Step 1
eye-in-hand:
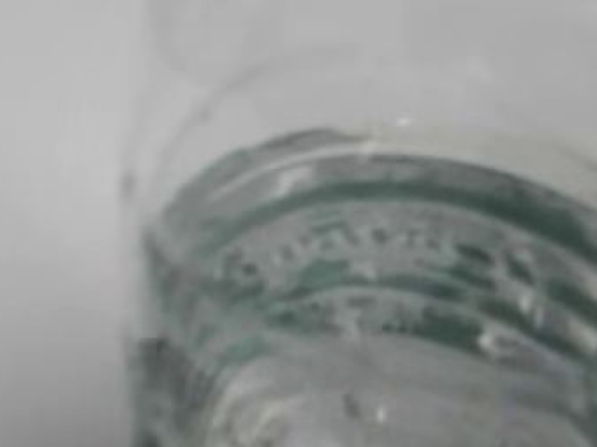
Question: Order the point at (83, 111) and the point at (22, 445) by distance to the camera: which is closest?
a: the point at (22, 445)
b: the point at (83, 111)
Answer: a: the point at (22, 445)

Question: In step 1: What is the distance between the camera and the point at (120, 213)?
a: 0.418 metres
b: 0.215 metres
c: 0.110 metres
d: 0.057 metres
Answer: b: 0.215 metres

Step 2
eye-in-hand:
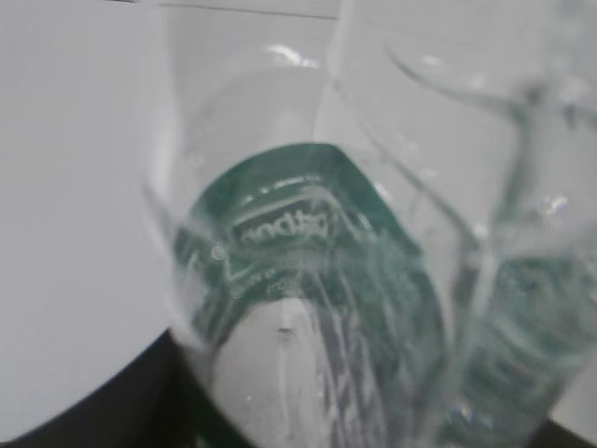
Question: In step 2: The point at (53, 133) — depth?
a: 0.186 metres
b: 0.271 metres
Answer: b: 0.271 metres

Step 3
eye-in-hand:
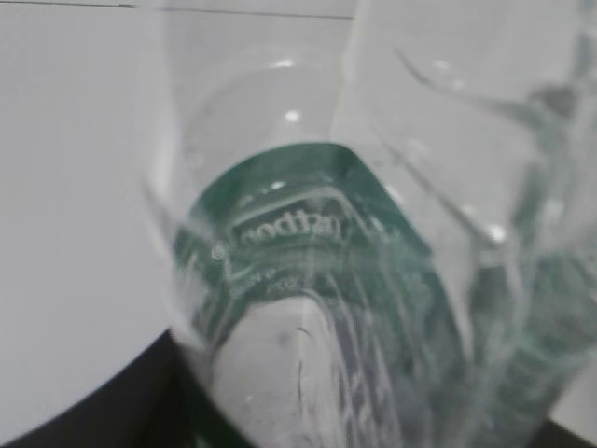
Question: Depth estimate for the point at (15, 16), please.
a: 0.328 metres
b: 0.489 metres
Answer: a: 0.328 metres

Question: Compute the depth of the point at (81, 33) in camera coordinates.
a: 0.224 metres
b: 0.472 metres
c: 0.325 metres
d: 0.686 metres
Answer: c: 0.325 metres

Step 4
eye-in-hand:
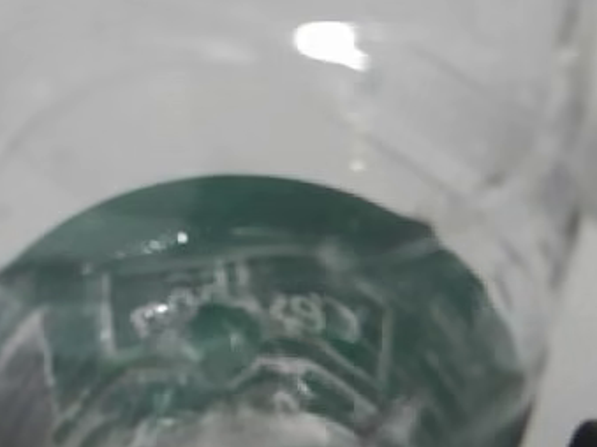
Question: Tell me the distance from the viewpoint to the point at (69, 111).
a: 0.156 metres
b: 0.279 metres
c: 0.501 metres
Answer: b: 0.279 metres

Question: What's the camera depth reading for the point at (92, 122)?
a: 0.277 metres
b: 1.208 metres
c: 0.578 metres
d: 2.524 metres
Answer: a: 0.277 metres

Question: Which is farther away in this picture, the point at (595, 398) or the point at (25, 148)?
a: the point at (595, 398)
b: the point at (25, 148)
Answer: b: the point at (25, 148)

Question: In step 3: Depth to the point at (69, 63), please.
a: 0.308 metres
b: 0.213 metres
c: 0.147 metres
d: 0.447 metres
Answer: a: 0.308 metres

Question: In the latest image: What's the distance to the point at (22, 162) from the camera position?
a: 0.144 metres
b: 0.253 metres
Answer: b: 0.253 metres

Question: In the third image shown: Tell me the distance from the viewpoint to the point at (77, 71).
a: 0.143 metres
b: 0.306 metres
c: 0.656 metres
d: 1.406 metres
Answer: b: 0.306 metres

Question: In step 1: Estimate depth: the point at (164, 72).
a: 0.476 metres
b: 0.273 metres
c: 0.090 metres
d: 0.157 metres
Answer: b: 0.273 metres

